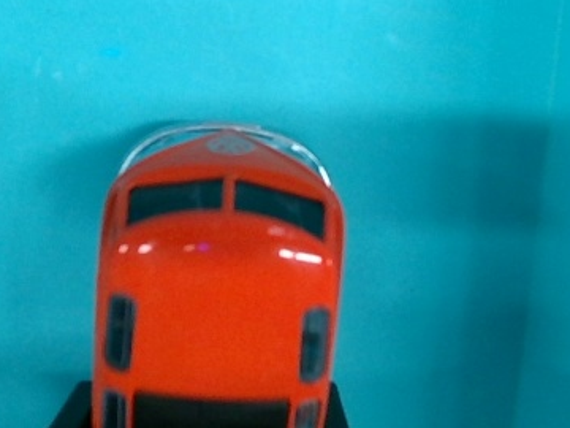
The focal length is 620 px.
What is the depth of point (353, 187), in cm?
16.6
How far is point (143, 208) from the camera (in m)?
0.11
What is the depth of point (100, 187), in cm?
15.3
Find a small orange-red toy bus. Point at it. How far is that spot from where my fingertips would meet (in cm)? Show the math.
Where the fingertips would meet: pixel (208, 416), depth: about 16.4 cm
Small orange-red toy bus: pixel (216, 328), depth: about 10.2 cm
Ahead = object depth - fingertip depth = 10.2 - 16.4 = -6.2 cm
Right of the fingertips: about 0.5 cm
Down from the fingertips: about -3.7 cm
Distance = sqrt(ahead^2 + right^2 + down^2) = sqrt((-6.2)^2 + 0.5^2 + (-3.7)^2) = 7.2 cm
